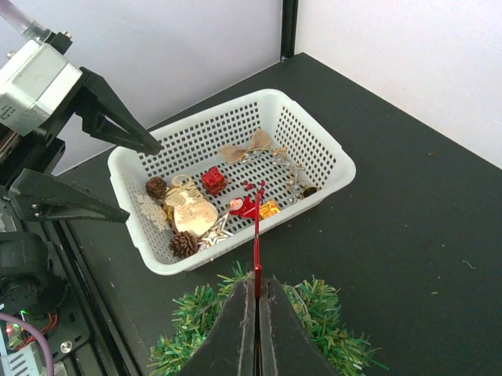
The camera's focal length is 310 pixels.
Input: width of the red gift box at pixel [213, 180]?
[A] 1.6 in
[B] 0.8 in
Output: [A] 1.6 in
Input: camera to the basket distance pls
[A] 40.9 in
[B] 73.1 in
[C] 23.0 in
Output: [C] 23.0 in
Input: How far back from the lens is the red gift box at pixel [213, 180]?
[A] 39.1 in
[B] 21.9 in
[C] 12.3 in
[D] 69.8 in
Output: [B] 21.9 in
